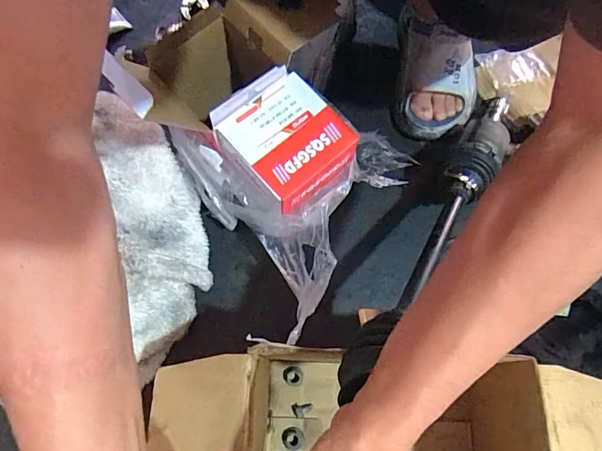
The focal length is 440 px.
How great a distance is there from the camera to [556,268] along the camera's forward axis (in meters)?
0.256

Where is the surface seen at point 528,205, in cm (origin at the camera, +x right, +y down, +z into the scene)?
(13.9, -1.2, 26.7)

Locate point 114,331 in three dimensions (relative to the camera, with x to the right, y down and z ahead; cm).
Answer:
(-11.3, 6.5, 26.6)

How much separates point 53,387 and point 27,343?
0.028m

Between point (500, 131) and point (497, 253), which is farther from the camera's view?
point (500, 131)

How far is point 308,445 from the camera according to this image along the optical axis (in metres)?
0.547

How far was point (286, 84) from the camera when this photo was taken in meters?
0.484

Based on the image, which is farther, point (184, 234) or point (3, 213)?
point (184, 234)

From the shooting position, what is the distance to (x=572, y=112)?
260mm

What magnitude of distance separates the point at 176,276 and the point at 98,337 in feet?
0.942

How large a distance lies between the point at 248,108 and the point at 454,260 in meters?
0.284

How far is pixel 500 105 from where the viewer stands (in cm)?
71.4

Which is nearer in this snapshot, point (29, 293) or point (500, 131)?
point (29, 293)

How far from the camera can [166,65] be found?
507 mm

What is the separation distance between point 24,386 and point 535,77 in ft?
2.684

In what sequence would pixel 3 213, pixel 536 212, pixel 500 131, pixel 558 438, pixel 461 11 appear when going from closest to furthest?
pixel 3 213 < pixel 536 212 < pixel 558 438 < pixel 461 11 < pixel 500 131

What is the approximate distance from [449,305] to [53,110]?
260mm

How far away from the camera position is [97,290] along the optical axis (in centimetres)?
25.5

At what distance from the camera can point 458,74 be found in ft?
2.249

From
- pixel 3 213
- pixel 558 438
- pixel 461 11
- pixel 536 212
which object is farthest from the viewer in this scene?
pixel 461 11

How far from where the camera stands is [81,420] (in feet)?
0.787

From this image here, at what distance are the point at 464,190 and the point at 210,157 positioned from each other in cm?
32.7

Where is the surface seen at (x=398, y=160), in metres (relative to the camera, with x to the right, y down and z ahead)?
(0.122, -0.082, 0.546)
